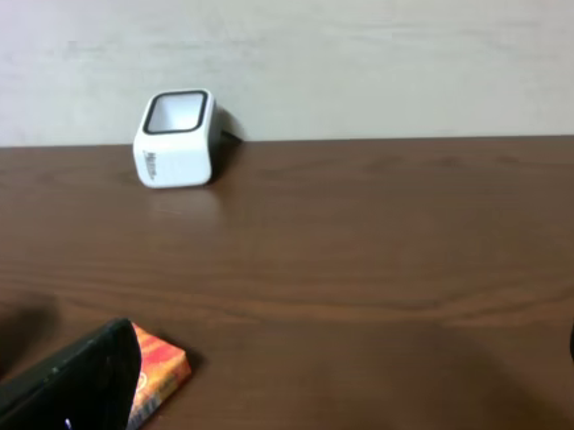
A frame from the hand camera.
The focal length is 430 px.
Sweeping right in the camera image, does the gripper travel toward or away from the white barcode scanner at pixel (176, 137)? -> Away from.
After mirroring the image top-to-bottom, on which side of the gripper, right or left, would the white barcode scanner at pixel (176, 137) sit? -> Left.
